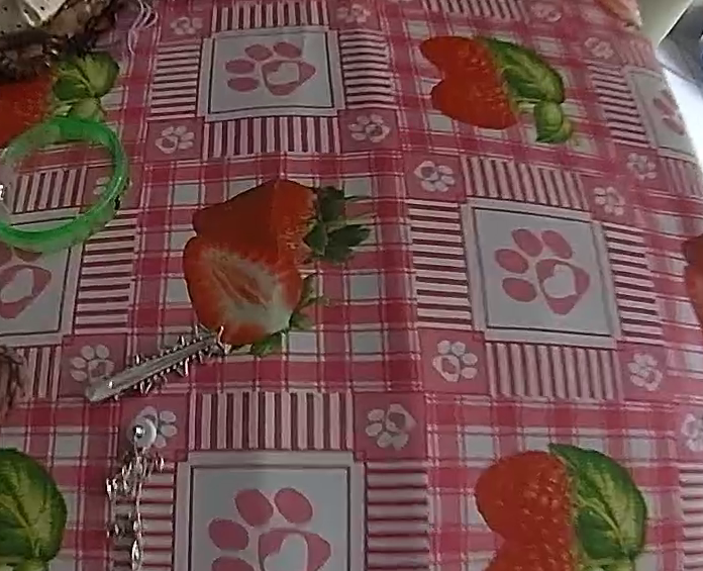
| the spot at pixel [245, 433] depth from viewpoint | 9.7 in |
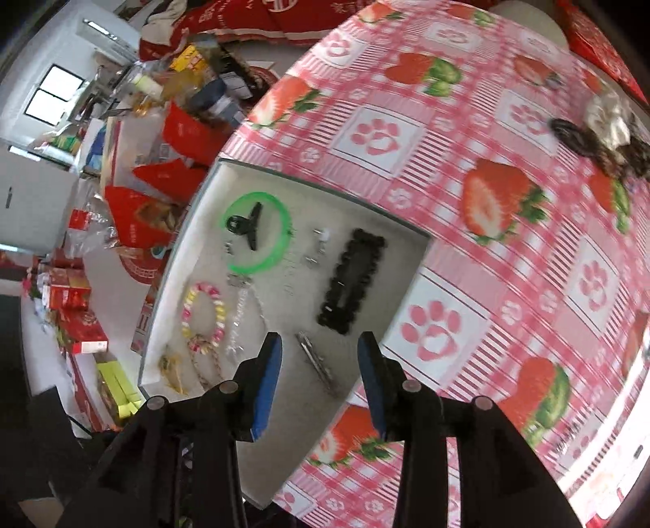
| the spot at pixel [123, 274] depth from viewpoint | 49.4 in |
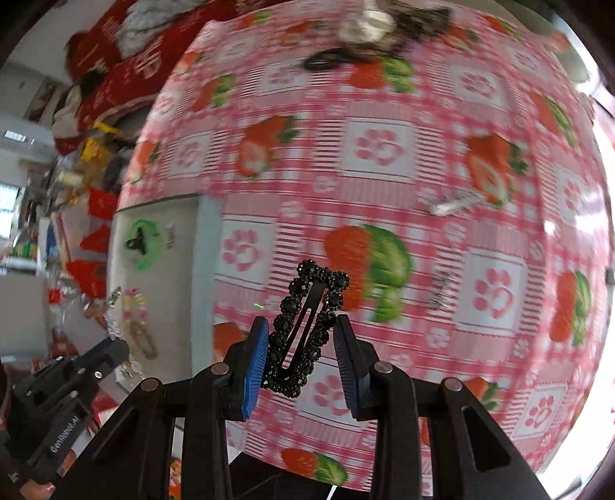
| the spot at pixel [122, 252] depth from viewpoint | 12.2 in |
